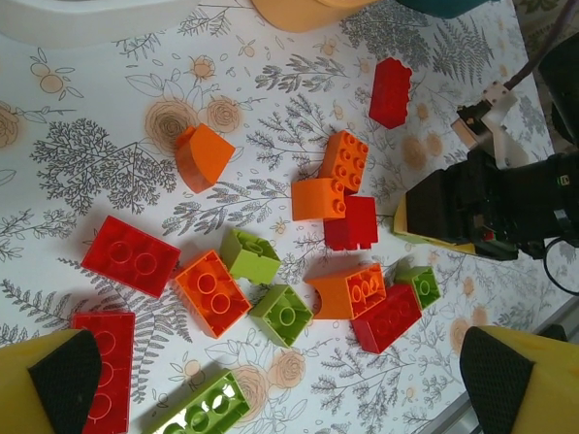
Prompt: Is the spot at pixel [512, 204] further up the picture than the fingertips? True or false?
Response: True.

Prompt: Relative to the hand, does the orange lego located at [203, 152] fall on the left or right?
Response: Left.

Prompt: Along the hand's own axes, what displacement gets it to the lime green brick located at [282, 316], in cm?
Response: 0.5 centimeters right, 11.9 centimeters down, 14.3 centimeters forward.

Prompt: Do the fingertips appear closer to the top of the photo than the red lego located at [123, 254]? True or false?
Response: False.

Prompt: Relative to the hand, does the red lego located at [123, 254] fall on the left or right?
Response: Left.

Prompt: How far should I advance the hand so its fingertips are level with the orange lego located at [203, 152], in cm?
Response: 16.4 centimeters.

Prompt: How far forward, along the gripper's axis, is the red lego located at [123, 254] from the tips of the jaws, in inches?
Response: 4.5 inches.

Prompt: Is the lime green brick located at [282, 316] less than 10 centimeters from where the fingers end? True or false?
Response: False.

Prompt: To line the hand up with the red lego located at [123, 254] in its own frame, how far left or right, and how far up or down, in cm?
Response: 8.8 centimeters left, 4.7 centimeters down.

